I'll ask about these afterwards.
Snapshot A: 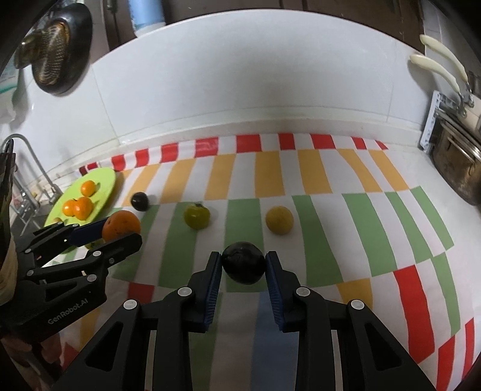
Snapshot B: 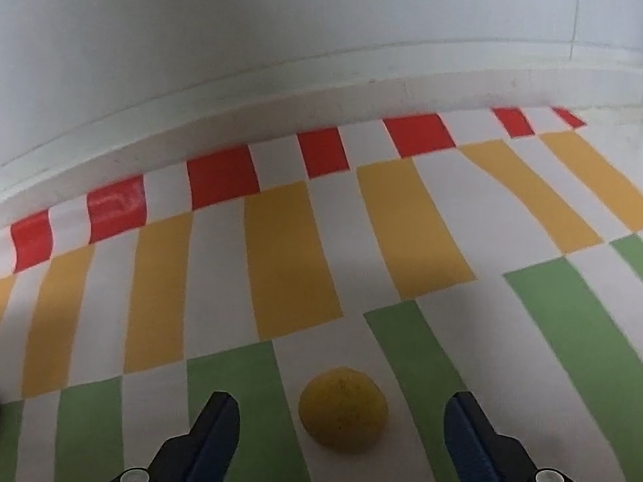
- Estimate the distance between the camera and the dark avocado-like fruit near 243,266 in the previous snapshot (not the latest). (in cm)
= 11.0
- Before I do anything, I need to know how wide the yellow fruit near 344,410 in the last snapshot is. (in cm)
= 3.0
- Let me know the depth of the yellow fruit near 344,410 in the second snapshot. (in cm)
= 12.3
